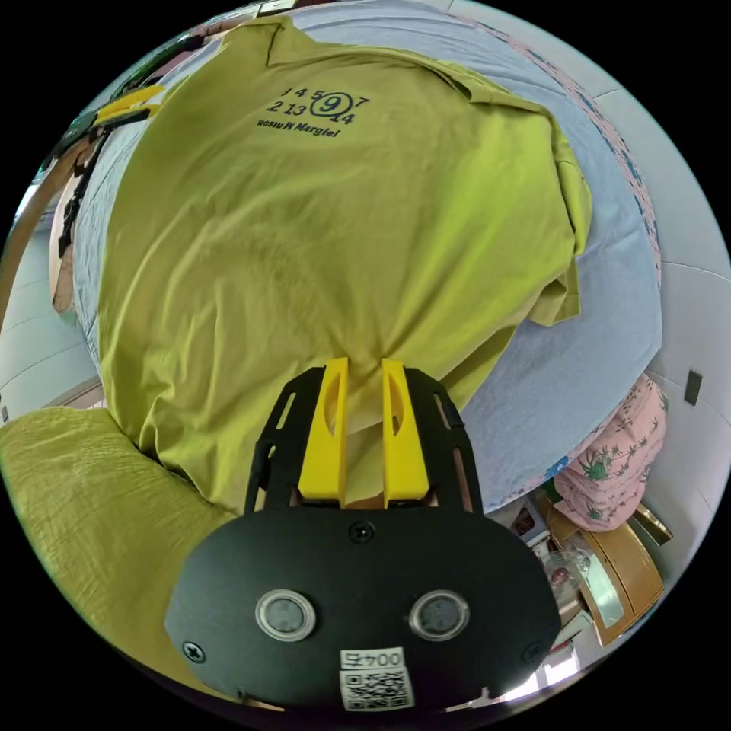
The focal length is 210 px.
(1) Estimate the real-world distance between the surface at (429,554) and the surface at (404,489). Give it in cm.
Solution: 2
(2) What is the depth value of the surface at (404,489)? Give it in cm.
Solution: 6
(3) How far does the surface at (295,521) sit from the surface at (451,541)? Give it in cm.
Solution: 4
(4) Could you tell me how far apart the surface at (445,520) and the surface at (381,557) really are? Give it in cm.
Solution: 2
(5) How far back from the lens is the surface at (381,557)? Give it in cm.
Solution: 4
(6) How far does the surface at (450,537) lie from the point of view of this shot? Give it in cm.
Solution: 4
